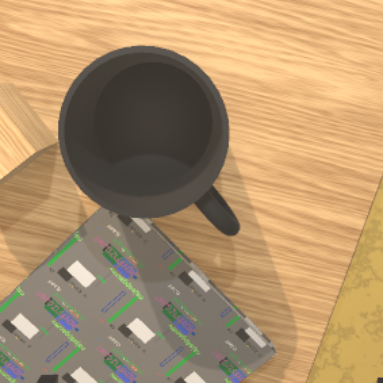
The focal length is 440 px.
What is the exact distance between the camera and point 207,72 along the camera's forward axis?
28.5 centimetres

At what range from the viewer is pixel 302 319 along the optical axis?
1.067 ft

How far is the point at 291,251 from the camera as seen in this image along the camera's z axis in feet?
1.027

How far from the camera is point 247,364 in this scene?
31.6 centimetres

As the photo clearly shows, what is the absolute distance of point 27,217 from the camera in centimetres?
30.3

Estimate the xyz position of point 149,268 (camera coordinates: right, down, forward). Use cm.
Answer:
(-2.8, 5.2, 29.8)

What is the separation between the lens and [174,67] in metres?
0.280

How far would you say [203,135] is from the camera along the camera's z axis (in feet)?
0.950

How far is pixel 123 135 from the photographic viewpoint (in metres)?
0.288

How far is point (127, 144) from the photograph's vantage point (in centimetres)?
29.0

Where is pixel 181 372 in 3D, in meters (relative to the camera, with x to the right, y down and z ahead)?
(-0.007, 0.130, 0.316)

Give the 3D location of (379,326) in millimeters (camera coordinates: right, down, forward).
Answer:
(449, 324, 1083)
